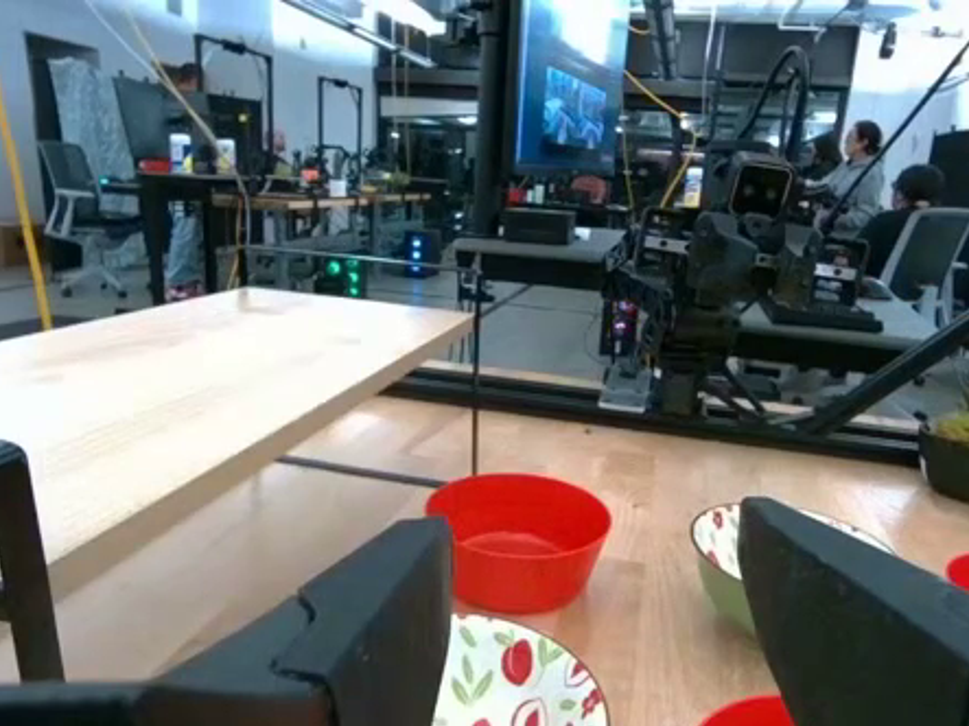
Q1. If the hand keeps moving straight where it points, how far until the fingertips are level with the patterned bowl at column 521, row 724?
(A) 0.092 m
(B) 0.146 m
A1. B

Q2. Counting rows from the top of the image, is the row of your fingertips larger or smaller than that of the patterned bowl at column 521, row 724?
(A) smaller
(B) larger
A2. A

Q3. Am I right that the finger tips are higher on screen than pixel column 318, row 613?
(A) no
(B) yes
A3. B

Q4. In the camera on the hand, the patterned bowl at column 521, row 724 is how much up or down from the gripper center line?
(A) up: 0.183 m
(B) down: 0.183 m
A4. B

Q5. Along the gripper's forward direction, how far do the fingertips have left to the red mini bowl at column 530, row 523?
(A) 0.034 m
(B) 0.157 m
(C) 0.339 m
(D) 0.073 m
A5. C

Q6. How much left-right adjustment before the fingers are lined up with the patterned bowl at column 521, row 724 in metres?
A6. left: 0.012 m

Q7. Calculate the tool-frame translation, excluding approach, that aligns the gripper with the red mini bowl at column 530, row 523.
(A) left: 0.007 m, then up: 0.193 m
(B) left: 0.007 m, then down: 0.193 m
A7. B

